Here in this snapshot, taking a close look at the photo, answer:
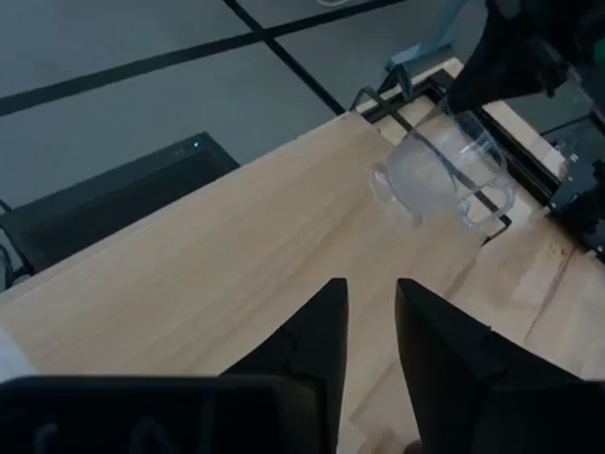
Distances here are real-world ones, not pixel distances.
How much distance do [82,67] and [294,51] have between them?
1011 millimetres

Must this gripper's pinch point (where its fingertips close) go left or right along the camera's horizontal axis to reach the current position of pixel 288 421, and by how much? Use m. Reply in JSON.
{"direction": "left", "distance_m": 0.021}

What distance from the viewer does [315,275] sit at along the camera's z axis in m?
0.33

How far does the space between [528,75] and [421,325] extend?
27.2 cm

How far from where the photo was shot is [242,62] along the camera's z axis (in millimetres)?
2021

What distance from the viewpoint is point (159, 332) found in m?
0.27

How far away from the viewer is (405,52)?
2481 millimetres

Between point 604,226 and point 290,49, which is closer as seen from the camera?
point 604,226

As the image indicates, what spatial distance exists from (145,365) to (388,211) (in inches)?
9.48

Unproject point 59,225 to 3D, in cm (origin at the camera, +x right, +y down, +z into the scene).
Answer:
(-44.8, -0.3, 79.7)

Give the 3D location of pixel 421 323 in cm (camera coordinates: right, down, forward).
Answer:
(2.4, 1.9, 8.0)

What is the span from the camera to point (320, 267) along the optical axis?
0.33 meters

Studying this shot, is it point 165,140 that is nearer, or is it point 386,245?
point 386,245

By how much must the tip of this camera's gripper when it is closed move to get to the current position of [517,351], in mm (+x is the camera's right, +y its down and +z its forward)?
(15, 0, -44)

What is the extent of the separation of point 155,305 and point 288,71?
2.00 m

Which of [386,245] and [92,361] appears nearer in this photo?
[92,361]

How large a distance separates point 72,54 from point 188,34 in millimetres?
527

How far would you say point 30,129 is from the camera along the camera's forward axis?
1495 mm

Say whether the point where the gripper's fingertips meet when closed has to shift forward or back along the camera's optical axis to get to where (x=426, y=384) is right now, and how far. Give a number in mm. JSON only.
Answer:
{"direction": "back", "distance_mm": 29}

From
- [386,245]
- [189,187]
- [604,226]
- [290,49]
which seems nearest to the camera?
[386,245]

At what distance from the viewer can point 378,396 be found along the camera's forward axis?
1.441 feet

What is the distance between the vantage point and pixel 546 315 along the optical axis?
1.882 ft

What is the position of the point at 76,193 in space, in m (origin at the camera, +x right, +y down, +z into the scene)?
(-0.439, -0.065, 0.836)

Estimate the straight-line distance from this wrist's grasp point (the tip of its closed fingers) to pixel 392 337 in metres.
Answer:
0.23

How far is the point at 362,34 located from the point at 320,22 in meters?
0.27

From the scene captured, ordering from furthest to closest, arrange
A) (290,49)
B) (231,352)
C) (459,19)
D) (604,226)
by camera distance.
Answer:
(459,19) → (290,49) → (604,226) → (231,352)

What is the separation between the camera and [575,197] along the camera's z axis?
2.234ft
